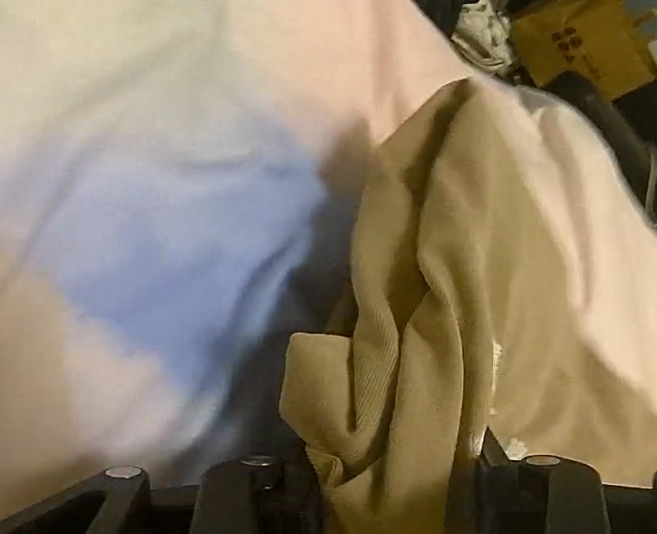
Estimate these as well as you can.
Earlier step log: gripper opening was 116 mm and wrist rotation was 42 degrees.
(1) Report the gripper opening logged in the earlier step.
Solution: The logged gripper opening was 116 mm.
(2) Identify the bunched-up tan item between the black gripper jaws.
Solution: It is a piece of tan fabric, possibly a garment.
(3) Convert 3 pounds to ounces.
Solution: 48 ounces
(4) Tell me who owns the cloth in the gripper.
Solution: Can't tell from the photo.
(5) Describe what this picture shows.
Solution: A black gripper is at a bunched piece of tan cloth lying over a pastel-colored sheet, with some clutter in the upper right corner.
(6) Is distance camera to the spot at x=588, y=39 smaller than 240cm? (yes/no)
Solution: yes
